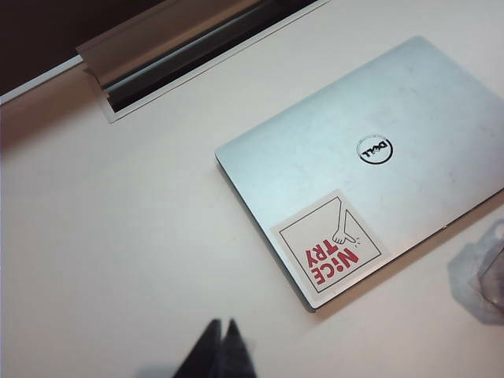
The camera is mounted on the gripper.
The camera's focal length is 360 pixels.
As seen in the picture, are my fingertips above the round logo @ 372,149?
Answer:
no
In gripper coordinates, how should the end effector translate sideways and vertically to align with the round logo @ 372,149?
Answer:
right: 14.0 centimetres / down: 8.3 centimetres
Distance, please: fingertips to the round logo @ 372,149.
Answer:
36.7 centimetres
